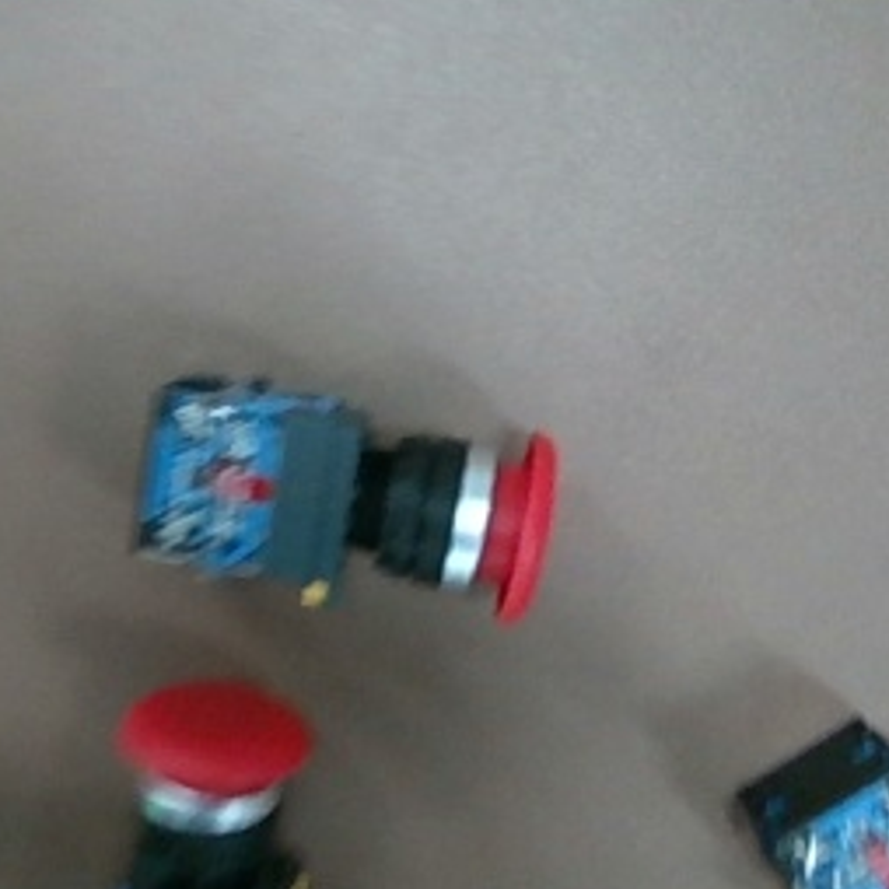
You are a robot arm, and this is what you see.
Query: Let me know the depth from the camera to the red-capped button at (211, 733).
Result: 0.275m
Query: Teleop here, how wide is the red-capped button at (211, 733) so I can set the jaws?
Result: 0.037m
